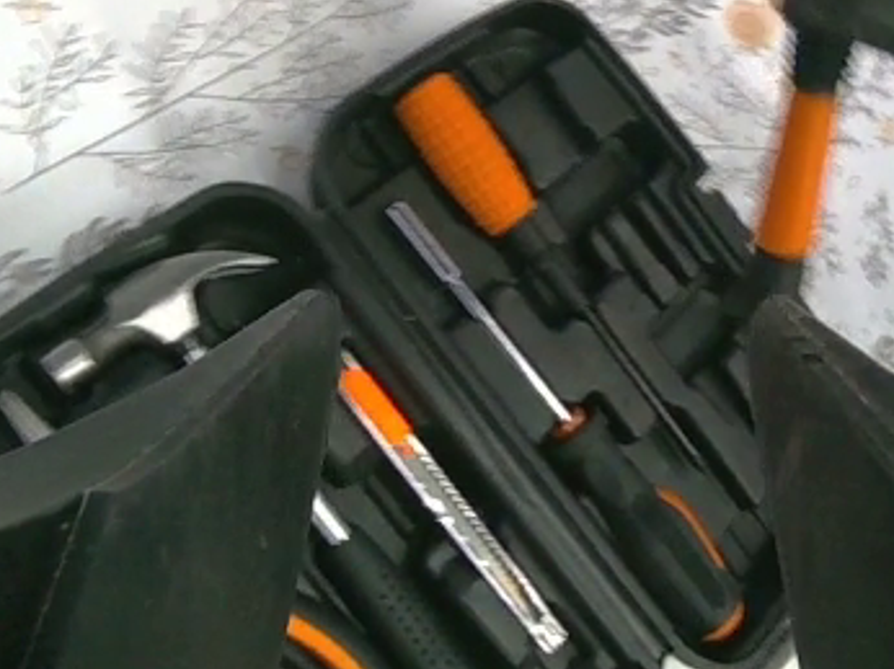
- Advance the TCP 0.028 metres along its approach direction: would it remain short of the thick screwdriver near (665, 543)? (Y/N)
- Y
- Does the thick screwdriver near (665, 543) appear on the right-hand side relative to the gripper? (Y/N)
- Y
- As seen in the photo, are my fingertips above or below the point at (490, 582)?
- above
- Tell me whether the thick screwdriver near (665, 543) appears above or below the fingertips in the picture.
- below
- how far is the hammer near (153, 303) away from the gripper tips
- 19.9 centimetres
